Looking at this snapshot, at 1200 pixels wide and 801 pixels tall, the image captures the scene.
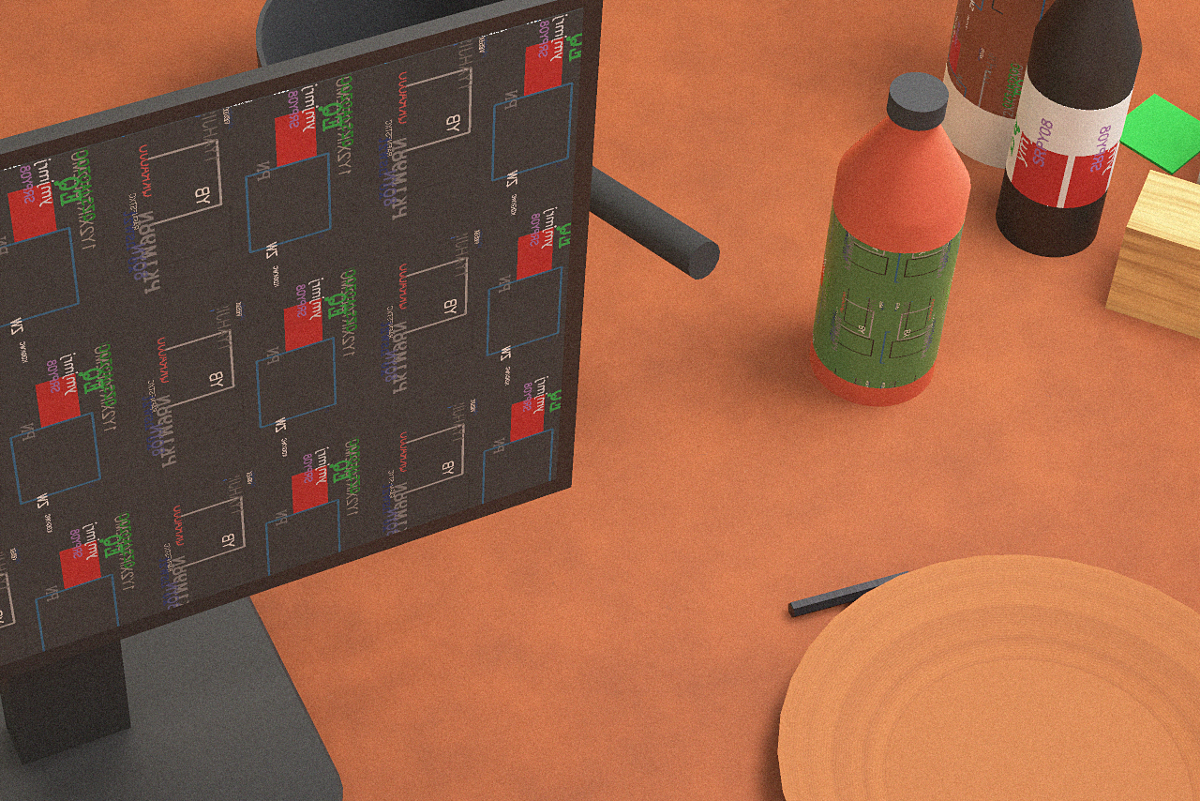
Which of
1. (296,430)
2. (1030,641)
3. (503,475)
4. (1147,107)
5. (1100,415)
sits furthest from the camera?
(1147,107)

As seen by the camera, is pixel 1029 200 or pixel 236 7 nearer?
pixel 1029 200

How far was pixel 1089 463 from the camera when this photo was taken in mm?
1564

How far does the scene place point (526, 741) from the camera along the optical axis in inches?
56.07

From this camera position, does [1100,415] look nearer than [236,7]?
Yes

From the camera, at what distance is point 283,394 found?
4.153 ft

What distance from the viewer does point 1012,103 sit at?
5.506ft

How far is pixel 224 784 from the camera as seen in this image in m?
1.387

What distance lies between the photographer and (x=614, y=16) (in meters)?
1.791

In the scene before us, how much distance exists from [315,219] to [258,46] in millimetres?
441

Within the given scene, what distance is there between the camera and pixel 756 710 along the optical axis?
1.444m

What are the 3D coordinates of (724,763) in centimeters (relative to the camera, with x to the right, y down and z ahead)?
(6.1, 17.9, 142.1)

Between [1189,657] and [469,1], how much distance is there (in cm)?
57.8

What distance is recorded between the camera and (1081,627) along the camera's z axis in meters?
1.475

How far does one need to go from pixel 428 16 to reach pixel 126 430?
1.808 ft

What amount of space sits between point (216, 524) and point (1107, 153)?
586 millimetres

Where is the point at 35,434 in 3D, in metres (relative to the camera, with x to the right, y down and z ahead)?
(-0.237, 0.014, 1.212)

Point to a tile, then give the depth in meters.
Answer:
(1162,134), 1.741 meters
